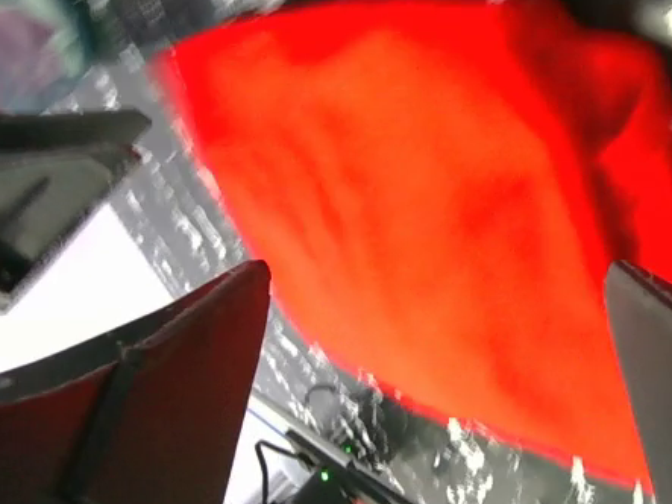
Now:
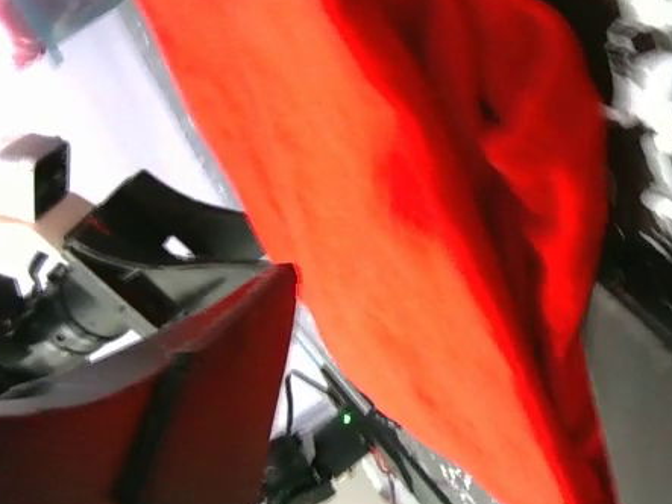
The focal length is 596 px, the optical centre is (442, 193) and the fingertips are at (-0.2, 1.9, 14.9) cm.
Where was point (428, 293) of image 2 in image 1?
[524, 287]
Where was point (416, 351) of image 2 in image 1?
[500, 339]
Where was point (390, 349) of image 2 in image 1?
[465, 345]
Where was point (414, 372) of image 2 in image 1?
[494, 359]
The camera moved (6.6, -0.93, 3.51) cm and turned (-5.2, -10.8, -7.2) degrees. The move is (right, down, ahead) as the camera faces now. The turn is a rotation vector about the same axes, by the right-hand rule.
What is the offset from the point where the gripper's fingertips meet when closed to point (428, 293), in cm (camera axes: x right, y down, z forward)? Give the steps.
Same point in image 1: (524, 287)
Lens distortion: small
Without the rotation = (524, 287) rotated by (5.2, 10.8, 7.2) degrees = (631, 252)
Shift in x = 631 - 428 = 203 px
Pixels from centre = 631 - 442 = 189 px
Depth = (focal length * move right - pixels from centre * move ahead) / shift = (596 * 6.6 - 189 * 3.51) / 203 = (3933.6 - 663.39) / 203 = 3270.21 / 203 = 16.1 cm
Right of the camera = (x - centre x) * depth / focal length = (428 - 442) * 16.1 / 596 = -0.4 cm
Down from the camera = (y - centre y) * depth / focal length = (293 - 193) * 16.1 / 596 = 2.7 cm
From the fingertips = (right, down, depth) - fingertips = (-0.4, 2.7, 16.1) - (-0.2, 1.9, 14.9) = (-0.2, 0.8, 1.2) cm
Would the fingertips close on that exact spot? maybe
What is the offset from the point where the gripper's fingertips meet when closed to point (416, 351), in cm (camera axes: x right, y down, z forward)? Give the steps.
Same point in image 1: (500, 339)
Lens distortion: small
Without the rotation = (500, 339) rotated by (5.2, 10.8, 7.2) degrees = (598, 300)
Shift in x = 598 - 416 = 182 px
Pixels from centre = 598 - 442 = 156 px
Depth = (focal length * move right - pixels from centre * move ahead) / shift = (596 * 6.6 - 156 * 3.51) / 182 = (3933.6 - 547.56) / 182 = 3386.04 / 182 = 18.6 cm
Right of the camera = (x - centre x) * depth / focal length = (416 - 442) * 18.6 / 596 = -0.8 cm
Down from the camera = (y - centre y) * depth / focal length = (351 - 193) * 18.6 / 596 = 4.9 cm
From the fingertips = (right, down, depth) - fingertips = (-0.8, 4.9, 18.6) - (-0.2, 1.9, 14.9) = (-0.6, 3.0, 3.7) cm
Would the fingertips close on that exact spot? no
